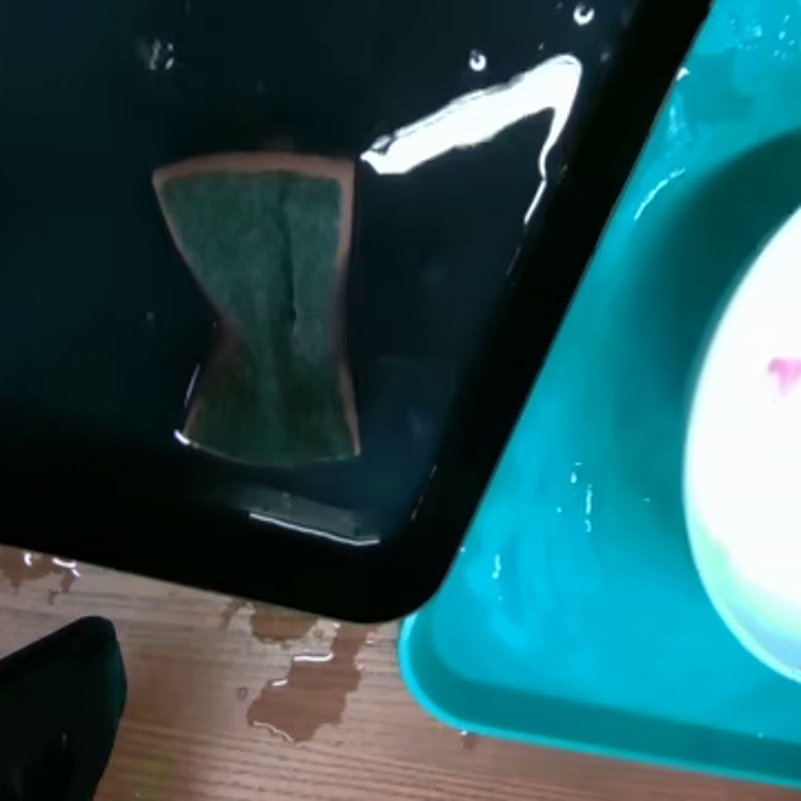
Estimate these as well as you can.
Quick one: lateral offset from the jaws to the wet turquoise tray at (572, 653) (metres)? My estimate is 0.042 metres to the right.
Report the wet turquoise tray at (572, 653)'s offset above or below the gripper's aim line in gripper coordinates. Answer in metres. It's 0.158 metres down in the gripper's frame.
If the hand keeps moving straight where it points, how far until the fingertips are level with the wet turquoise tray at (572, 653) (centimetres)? Approx. 15.8 centimetres.
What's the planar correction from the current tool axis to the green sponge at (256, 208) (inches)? It's 2.3 inches to the left and 1.3 inches up in the gripper's frame.
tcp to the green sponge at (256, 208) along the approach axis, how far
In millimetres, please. Estimated 128 millimetres.
